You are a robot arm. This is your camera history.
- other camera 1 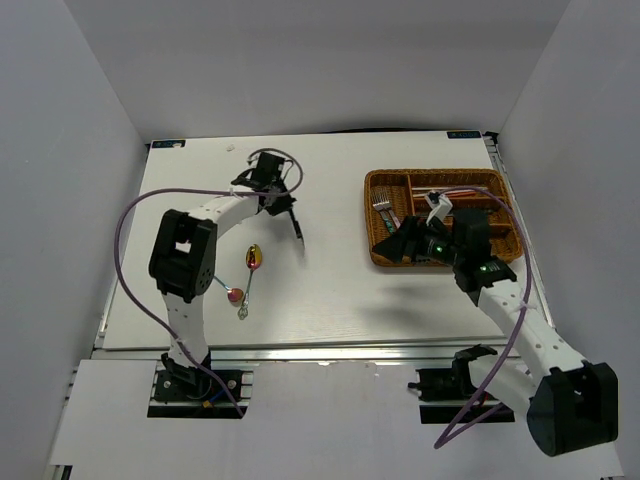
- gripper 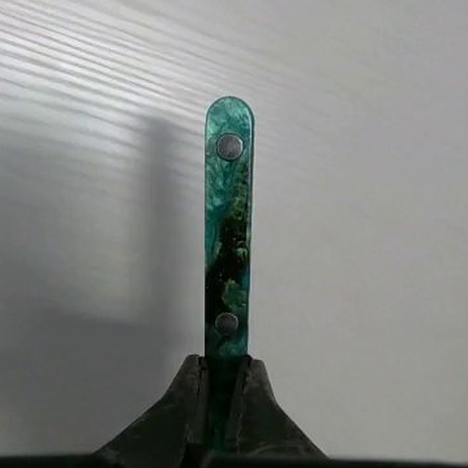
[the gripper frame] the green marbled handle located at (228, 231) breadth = 0.4 inches
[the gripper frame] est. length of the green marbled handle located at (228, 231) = 2.5 inches
